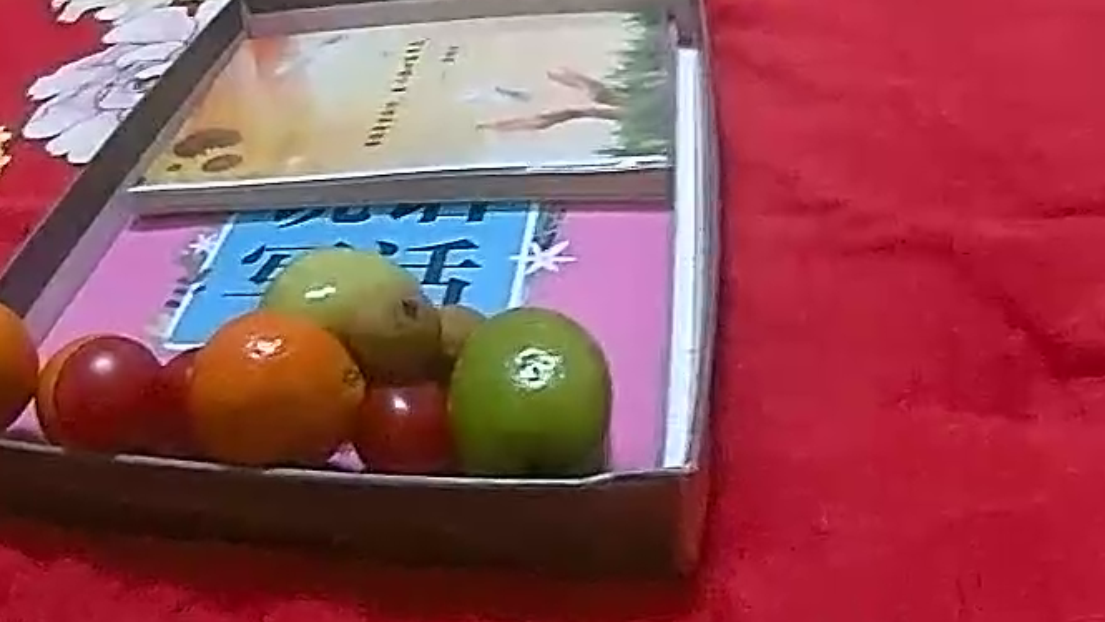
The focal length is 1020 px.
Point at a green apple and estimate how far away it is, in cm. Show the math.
Location: (534, 380)
Edge pixels: (449, 392), (610, 392)
Apparent size = 610 - 449 = 161 px
Physical size ~ 3.8 cm
Depth = focal length * physical size / apparent size = 1020 * 3.8 / 161 = 24.1 cm
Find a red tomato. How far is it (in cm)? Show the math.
Location: (100, 386)
Edge pixels: (89, 451), (106, 334)
Apparent size = sqrt((106 - 89)**2 + (451 - 334)**2) = 118 px
Physical size ~ 3.0 cm
Depth = focal length * physical size / apparent size = 1020 * 3.0 / 118 = 25.9 cm
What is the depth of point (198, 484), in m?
0.246
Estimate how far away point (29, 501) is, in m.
0.277
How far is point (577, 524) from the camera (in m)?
0.225
